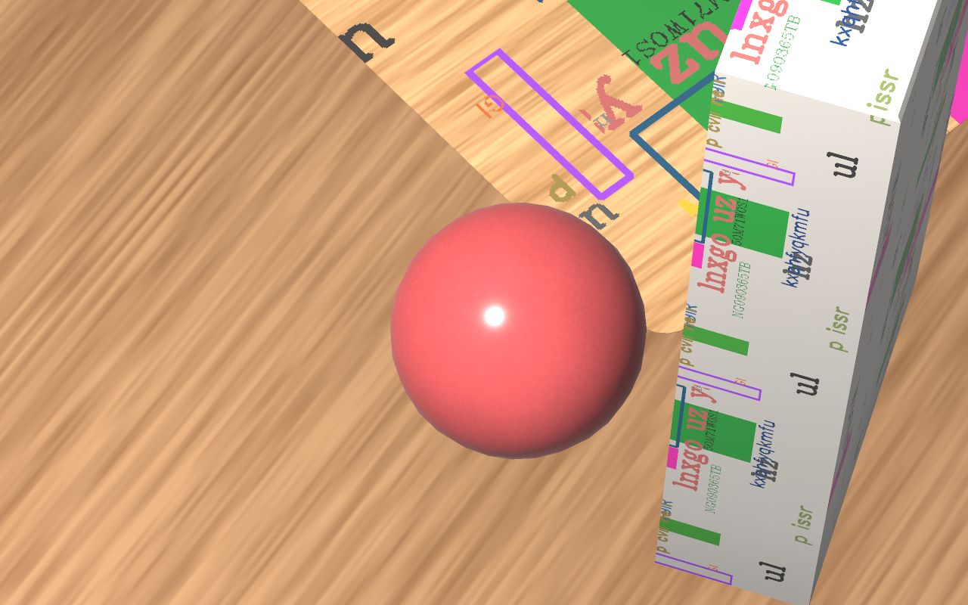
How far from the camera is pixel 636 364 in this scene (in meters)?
0.925

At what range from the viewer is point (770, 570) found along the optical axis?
92.1 centimetres

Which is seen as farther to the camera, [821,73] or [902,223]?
[902,223]

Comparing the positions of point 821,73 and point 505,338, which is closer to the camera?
point 821,73

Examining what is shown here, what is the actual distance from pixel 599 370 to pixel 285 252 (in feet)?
0.325

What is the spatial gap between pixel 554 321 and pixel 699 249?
0.086m

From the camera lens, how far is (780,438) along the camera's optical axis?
874 millimetres

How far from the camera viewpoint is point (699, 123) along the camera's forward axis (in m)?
0.999

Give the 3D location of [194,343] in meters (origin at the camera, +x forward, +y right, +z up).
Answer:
(0.963, -0.066, -0.009)

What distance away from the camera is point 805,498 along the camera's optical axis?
891 mm

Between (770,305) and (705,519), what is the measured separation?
0.297ft

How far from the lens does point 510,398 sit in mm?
910

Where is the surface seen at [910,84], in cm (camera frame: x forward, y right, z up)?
(77.5, 7.9, 4.0)

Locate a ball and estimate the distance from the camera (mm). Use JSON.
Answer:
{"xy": [518, 330], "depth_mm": 905}

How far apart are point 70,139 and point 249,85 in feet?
0.147

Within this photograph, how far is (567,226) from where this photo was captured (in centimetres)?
92.1

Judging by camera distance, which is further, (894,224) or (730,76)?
(894,224)

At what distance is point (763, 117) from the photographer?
2.570 ft
